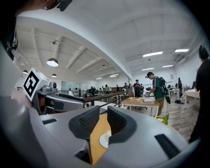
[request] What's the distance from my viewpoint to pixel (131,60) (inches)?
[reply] 128.2 inches
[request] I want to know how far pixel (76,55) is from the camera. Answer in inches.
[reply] 112.4 inches
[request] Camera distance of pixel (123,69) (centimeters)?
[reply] 246.4 centimeters
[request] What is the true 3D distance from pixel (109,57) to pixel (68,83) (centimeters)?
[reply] 549.6 centimeters
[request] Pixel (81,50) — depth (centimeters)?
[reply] 246.7 centimeters
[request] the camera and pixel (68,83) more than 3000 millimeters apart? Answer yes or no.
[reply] Yes
